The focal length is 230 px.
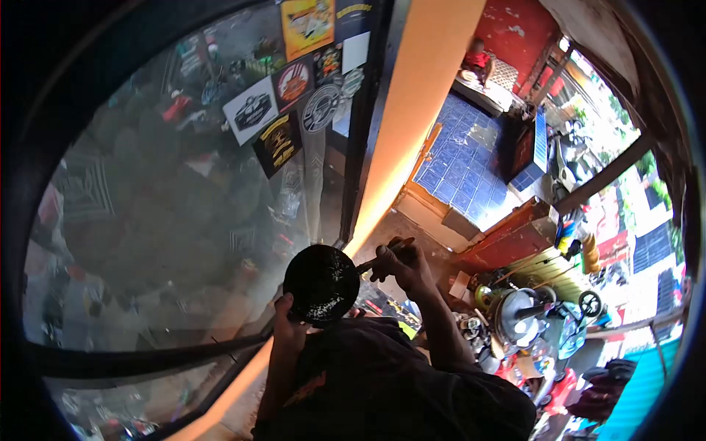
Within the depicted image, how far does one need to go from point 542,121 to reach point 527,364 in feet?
9.934

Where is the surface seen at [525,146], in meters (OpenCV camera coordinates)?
(2.211, -1.001, 2.154)

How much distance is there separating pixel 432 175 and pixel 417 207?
0.575m

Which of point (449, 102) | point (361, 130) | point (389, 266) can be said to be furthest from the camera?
point (449, 102)

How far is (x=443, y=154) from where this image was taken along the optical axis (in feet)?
7.447

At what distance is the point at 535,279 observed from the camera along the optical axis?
1350 mm

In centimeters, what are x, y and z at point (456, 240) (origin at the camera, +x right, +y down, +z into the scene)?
(85.0, 13.1, 172.6)

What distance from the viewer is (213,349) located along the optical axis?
427mm

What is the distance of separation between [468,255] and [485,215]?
69.3 centimetres

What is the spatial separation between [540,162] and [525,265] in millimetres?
1350

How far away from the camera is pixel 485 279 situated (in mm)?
1565

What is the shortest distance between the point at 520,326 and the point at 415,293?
1370 mm

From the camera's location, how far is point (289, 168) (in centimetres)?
47.9

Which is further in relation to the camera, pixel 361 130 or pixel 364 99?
pixel 361 130

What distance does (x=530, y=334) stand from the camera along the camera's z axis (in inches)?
45.62

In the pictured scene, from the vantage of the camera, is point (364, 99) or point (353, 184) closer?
point (364, 99)

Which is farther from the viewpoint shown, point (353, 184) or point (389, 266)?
point (353, 184)

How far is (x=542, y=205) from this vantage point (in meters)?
0.975

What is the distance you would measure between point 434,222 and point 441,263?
39.0 cm

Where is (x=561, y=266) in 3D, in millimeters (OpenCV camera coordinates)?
(1369, 280, 989)

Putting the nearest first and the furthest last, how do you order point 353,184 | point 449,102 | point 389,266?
1. point 389,266
2. point 353,184
3. point 449,102

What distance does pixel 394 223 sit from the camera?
6.510 ft

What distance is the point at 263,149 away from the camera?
0.823 feet
